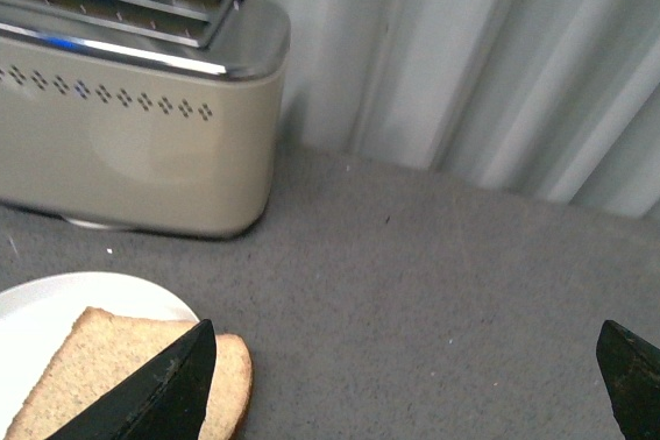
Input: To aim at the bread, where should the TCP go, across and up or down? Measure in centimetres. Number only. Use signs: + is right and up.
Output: -18.6, -16.3
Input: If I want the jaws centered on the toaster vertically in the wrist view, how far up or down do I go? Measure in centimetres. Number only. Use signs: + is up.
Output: 0.8
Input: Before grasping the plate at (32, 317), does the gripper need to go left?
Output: Yes
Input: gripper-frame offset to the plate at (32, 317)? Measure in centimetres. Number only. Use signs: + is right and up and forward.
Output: -25.2, -15.7, 18.5
